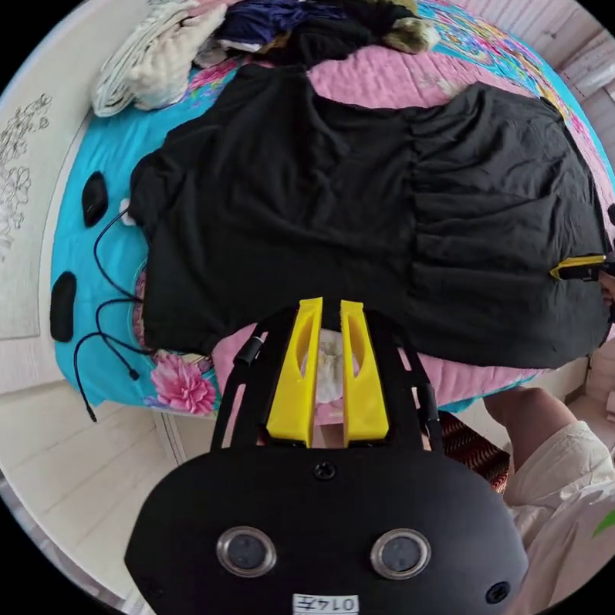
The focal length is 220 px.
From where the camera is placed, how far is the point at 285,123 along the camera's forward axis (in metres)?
0.31

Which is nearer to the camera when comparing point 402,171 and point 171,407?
point 402,171

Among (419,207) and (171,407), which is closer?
(419,207)

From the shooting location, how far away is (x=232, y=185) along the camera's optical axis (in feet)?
1.07

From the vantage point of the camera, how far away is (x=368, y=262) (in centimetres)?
31.2

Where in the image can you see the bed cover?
(391, 76)

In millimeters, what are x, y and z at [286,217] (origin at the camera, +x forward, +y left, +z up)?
(324, 35, 141)

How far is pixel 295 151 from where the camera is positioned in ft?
1.06

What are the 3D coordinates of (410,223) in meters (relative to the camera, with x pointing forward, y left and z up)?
(0.300, -0.161, 0.133)

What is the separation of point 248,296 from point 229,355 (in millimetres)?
99

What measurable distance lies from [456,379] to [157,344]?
555mm

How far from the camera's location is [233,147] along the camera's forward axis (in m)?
0.32

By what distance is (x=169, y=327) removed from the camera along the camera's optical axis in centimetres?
33.8

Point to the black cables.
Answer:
(98, 315)

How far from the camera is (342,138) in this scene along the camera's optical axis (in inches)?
12.68

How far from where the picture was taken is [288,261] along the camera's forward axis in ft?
1.04

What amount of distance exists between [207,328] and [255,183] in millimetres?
250

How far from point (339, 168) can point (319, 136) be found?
8.3 centimetres
